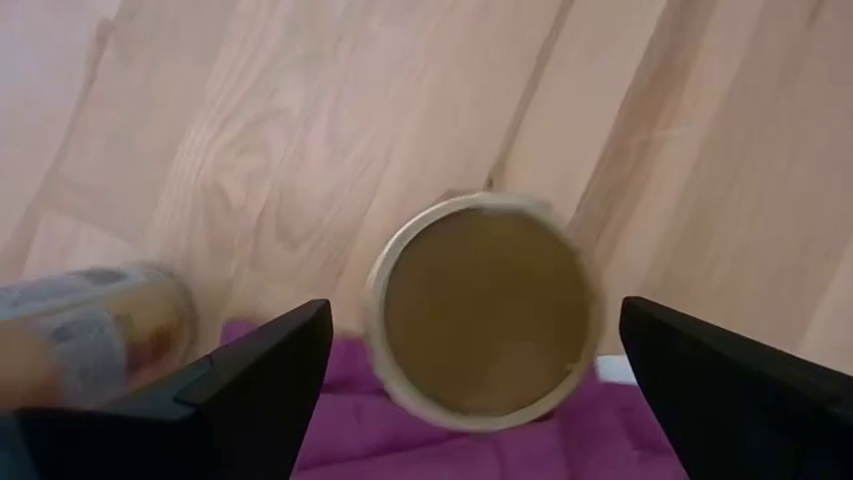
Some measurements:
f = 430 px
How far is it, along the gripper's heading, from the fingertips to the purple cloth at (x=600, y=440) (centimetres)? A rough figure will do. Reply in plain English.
The fingertips would draw level with the purple cloth at (x=600, y=440) after a forward move of 6cm.
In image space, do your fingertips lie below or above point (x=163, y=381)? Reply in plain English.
In the picture, the fingertips are above point (x=163, y=381).
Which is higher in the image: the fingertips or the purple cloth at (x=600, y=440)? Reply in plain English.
In the image, the fingertips appear higher than the purple cloth at (x=600, y=440).
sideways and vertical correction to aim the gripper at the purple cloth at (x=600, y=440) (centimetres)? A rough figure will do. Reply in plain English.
Along its own axes, the gripper should go toward the purple cloth at (x=600, y=440) by 7cm right and 9cm down.
